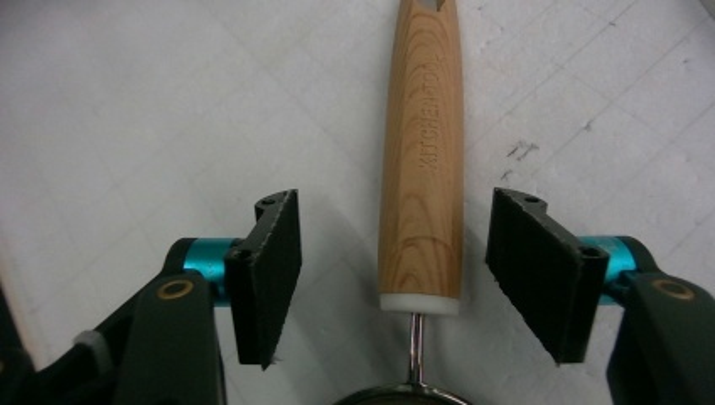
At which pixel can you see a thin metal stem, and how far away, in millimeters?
(413, 345), 97 millimeters

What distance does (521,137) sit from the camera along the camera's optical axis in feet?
0.377

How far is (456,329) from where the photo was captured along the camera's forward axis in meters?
0.100

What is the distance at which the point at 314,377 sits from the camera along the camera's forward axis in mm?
103

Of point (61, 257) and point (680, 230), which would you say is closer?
point (680, 230)

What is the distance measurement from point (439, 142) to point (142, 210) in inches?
4.21

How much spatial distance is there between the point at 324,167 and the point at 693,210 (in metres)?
0.107

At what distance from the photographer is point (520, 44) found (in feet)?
0.413

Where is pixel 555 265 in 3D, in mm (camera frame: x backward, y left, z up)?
(-67, -36, -12)

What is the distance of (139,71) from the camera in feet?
0.510

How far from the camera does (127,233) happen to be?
13.0cm

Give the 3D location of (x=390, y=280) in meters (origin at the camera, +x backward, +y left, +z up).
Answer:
(-0.092, -0.008, -0.020)

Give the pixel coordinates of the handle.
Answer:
[422, 159]

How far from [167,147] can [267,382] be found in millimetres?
93

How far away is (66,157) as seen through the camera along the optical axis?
5.80 inches

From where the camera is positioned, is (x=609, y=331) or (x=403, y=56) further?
(x=403, y=56)

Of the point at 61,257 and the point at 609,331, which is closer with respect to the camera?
the point at 609,331

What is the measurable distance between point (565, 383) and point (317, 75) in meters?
0.124

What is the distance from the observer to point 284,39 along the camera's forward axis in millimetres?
146
